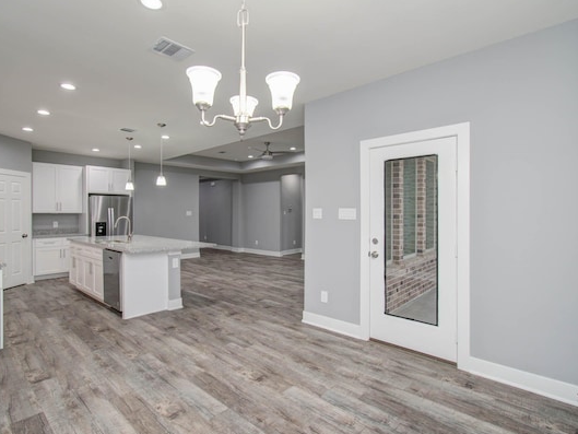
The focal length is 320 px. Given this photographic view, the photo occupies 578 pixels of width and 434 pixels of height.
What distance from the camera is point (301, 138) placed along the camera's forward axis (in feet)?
22.1

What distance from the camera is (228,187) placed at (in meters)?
10.9

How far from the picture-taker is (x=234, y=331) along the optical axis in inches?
143

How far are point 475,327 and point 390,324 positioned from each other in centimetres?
74

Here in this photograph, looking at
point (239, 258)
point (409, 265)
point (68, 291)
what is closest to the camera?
point (409, 265)

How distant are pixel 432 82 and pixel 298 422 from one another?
2984mm

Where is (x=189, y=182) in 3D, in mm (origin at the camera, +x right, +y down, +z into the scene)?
(-2953, -1033, 9303)

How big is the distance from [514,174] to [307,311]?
2497 mm

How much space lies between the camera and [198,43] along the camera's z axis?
97.9 inches

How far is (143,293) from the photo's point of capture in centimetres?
414

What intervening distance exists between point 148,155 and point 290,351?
19.8 feet

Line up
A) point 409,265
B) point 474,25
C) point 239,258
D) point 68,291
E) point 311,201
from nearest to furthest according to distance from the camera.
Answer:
1. point 474,25
2. point 409,265
3. point 311,201
4. point 68,291
5. point 239,258

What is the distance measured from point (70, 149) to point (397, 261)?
22.1ft

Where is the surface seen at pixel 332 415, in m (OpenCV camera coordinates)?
(0.28, 1.32, 2.18)

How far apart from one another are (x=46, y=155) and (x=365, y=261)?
22.8ft

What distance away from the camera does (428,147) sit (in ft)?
10.1

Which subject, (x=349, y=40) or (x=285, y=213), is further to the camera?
(x=285, y=213)

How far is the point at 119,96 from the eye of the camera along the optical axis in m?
3.59

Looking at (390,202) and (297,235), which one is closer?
(390,202)

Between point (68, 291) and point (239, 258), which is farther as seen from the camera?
point (239, 258)

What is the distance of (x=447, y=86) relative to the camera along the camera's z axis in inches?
116

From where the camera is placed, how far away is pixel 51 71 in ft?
9.47

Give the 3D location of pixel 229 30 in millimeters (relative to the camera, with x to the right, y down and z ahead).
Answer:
(-437, -1370, 2323)
